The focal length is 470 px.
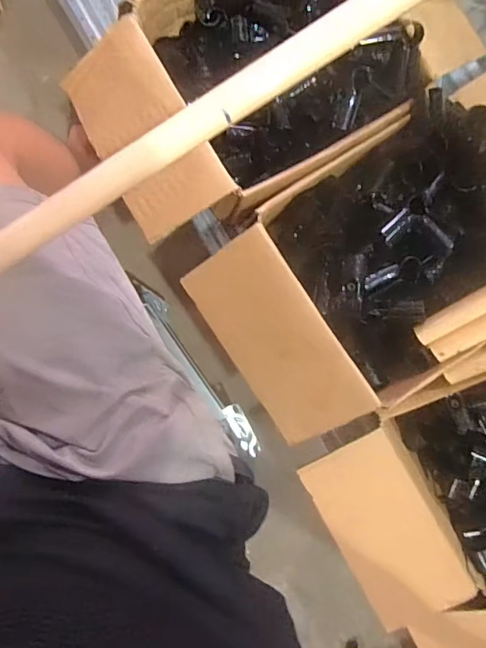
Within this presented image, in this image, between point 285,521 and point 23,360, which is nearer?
point 23,360

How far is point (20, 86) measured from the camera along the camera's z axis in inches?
33.30

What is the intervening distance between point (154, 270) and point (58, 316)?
1.782ft

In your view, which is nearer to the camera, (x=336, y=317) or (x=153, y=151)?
(x=153, y=151)

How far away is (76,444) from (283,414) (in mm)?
311

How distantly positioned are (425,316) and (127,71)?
480 mm

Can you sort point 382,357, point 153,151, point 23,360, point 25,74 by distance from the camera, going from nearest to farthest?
1. point 153,151
2. point 23,360
3. point 382,357
4. point 25,74

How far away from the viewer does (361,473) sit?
0.695 m

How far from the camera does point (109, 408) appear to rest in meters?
0.365

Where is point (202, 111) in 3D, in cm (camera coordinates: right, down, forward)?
(-3.0, -14.9, 31.9)

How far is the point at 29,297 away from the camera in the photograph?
35.1 cm

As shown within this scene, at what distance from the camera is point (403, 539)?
27.47 inches

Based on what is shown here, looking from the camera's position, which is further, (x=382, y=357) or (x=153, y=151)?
(x=382, y=357)

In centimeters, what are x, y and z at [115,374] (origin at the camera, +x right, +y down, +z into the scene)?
(-10.4, 3.9, 37.6)

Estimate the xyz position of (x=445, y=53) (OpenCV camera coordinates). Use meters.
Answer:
(0.276, -0.377, 0.658)

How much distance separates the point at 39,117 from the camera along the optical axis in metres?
0.856

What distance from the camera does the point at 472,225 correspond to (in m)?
0.617

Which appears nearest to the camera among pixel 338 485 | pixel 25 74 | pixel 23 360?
pixel 23 360

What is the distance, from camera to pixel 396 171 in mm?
635

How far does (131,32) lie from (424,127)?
38.8 centimetres

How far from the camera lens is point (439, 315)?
60.5 cm

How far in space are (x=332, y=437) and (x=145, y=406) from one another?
427 mm

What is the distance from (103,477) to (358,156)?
1.642ft
